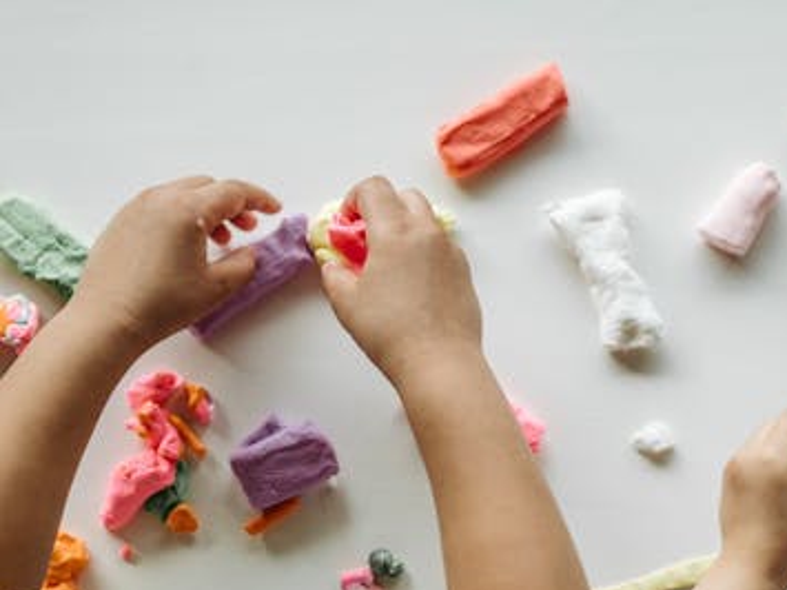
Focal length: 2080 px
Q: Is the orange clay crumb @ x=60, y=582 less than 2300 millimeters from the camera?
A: Yes
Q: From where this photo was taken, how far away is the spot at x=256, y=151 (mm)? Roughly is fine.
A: Around 994 millimeters
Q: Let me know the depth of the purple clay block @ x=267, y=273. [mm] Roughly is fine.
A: Around 975 millimeters
